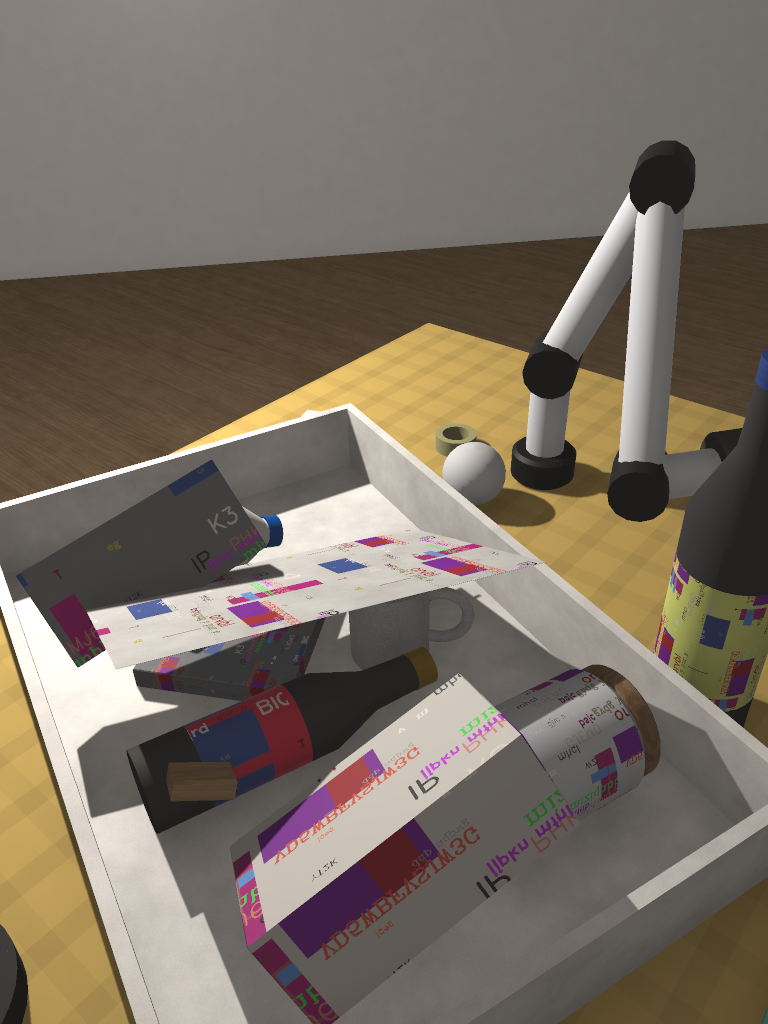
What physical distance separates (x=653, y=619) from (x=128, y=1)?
10.960 ft

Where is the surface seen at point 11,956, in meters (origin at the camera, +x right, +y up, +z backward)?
(-0.218, -0.260, -0.498)

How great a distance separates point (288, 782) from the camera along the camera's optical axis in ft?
2.033

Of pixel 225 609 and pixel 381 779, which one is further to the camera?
pixel 225 609

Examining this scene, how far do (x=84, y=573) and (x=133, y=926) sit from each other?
248 millimetres

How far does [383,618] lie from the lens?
66.6cm

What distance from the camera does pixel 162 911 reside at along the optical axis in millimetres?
541

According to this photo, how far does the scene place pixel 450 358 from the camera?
3.984 feet

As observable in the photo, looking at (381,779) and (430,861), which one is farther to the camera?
(381,779)

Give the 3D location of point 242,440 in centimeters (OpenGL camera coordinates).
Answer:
(-14.8, 7.5, -88.9)

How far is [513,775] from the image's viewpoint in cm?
42.6

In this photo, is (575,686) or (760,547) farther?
(575,686)

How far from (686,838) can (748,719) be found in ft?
0.433

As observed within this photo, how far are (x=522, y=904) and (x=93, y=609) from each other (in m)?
0.365

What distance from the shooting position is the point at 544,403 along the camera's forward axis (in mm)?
886

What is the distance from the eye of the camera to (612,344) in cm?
298.3

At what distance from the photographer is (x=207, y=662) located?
693 millimetres
